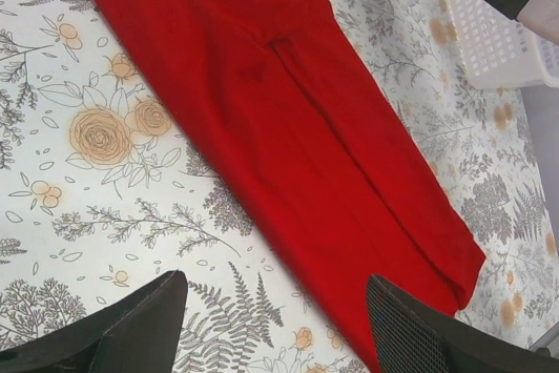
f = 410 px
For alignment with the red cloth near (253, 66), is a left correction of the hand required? yes
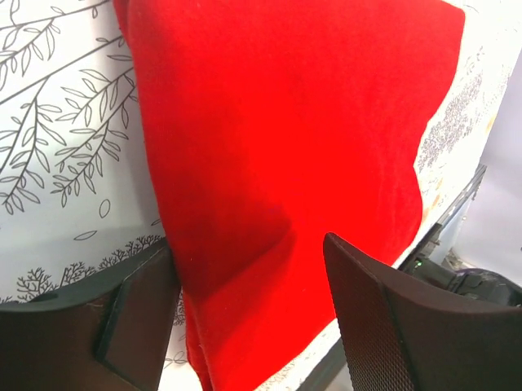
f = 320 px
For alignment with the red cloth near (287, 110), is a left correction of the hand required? no
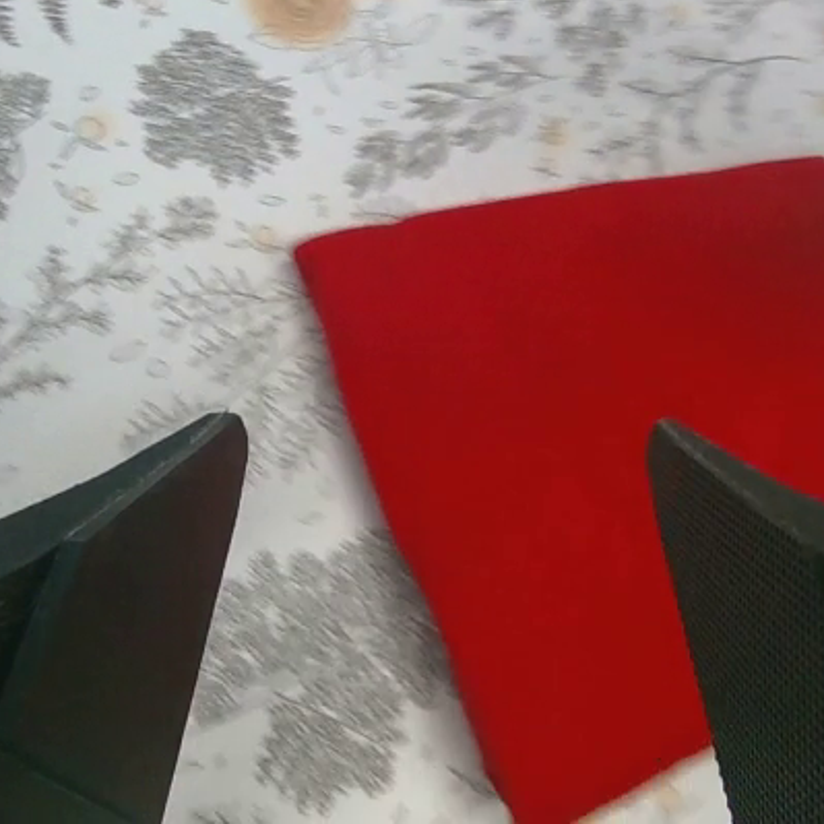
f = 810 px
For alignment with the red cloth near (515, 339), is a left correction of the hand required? no
